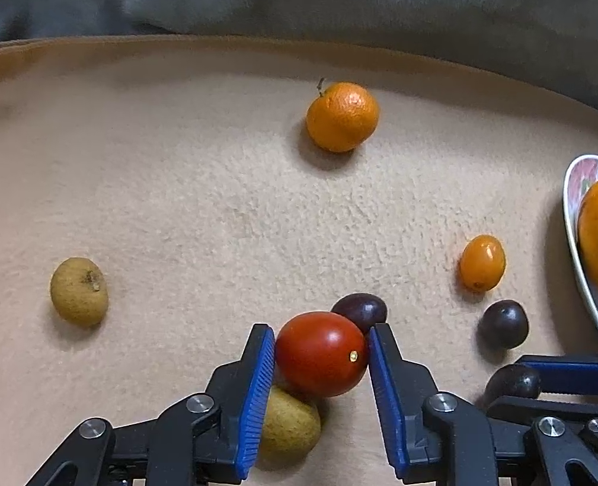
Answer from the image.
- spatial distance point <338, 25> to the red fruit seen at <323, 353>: 18 centimeters
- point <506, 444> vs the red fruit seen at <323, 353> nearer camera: point <506, 444>
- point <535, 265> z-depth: 18 centimeters
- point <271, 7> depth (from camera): 18 centimeters
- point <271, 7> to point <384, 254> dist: 15 centimeters
